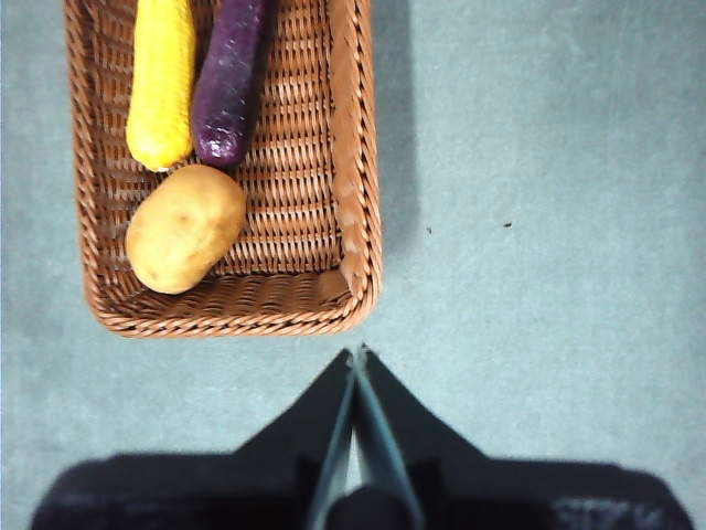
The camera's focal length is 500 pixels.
> The yellow vegetable near (166, 33) is how far from the camera? Report lengths in millimeters. Leave out the unit.
315
> How long is the potato near (188, 223) from one end to the other? Report lengths in millimeters. Leave out the unit.
86
